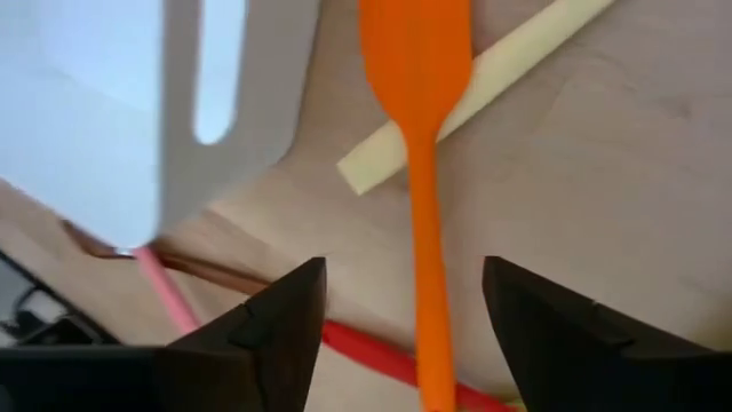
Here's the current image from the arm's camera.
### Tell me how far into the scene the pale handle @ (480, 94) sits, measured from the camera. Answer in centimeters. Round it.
roughly 13 cm

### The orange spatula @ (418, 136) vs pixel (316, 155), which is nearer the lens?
the orange spatula @ (418, 136)

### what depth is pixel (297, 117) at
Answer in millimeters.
roughly 171 mm

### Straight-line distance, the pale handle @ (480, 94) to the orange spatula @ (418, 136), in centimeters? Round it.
roughly 3 cm

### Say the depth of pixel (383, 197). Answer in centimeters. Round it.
roughly 17 cm

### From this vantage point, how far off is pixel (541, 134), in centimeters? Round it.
roughly 13 cm

